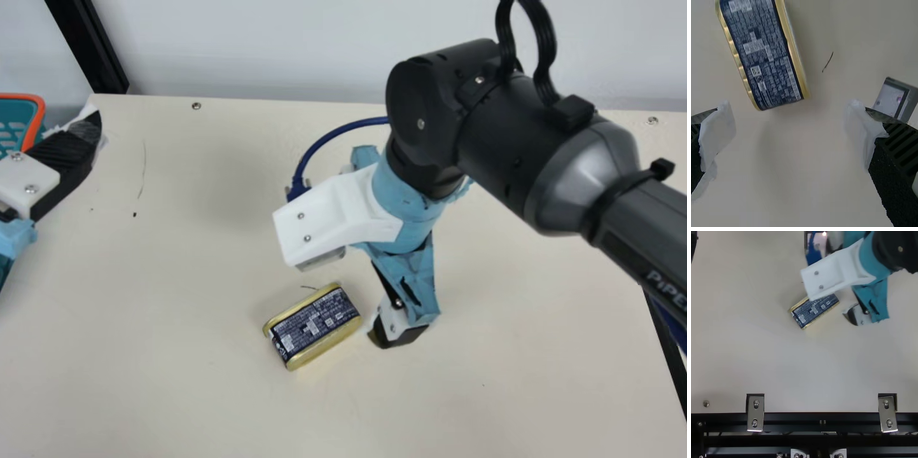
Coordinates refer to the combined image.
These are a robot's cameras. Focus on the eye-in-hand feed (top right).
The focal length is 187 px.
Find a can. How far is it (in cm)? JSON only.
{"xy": [764, 52], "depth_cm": 13.9}
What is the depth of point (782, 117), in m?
0.206
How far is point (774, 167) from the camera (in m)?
0.223
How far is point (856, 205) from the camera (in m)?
0.250
